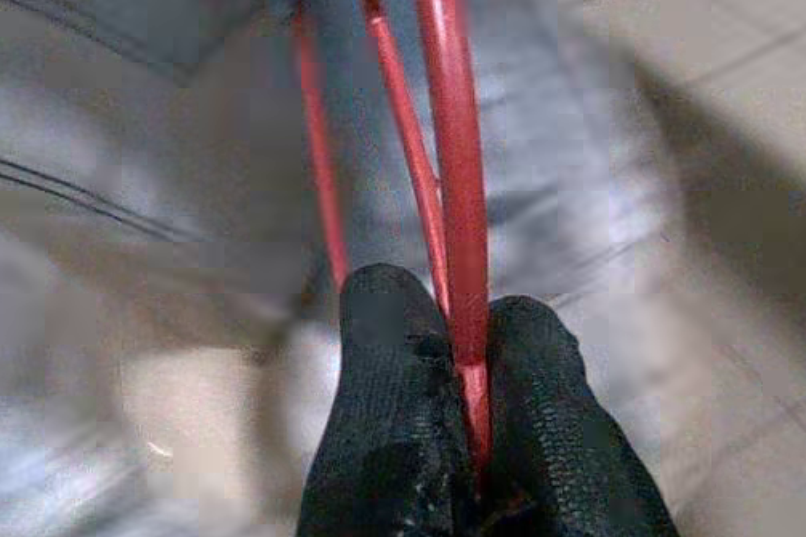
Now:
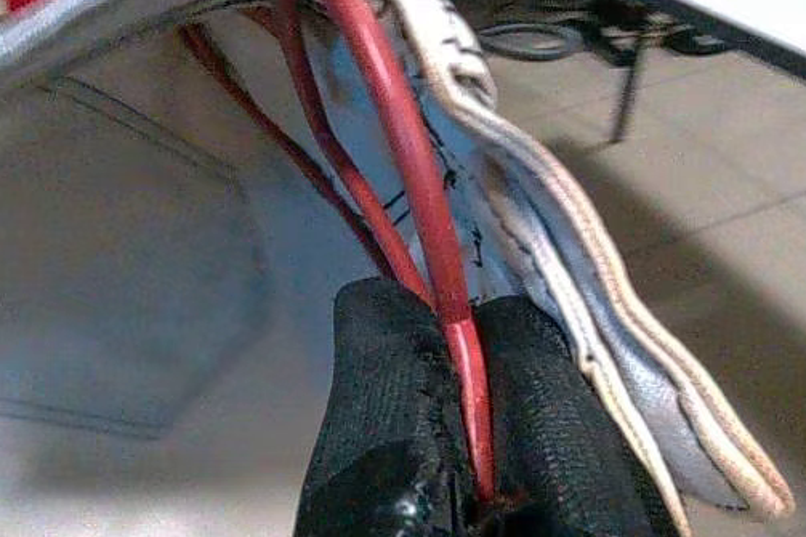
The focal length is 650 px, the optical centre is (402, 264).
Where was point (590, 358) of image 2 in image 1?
moved
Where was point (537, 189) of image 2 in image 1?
moved
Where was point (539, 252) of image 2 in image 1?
moved
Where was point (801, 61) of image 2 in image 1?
out of view
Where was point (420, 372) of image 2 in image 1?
on the gripper
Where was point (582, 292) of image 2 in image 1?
moved
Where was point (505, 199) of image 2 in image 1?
moved
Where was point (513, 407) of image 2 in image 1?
on the gripper
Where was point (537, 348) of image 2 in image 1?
on the gripper
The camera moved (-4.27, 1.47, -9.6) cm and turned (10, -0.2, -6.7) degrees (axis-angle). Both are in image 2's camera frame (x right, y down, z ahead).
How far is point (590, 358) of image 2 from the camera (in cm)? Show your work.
Same point in image 1: it moved, so can't triangulate
Depth by eye ~ 7.8 cm
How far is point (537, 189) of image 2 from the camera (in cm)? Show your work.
Same point in image 1: it moved, so can't triangulate
Depth by eye ~ 8.0 cm
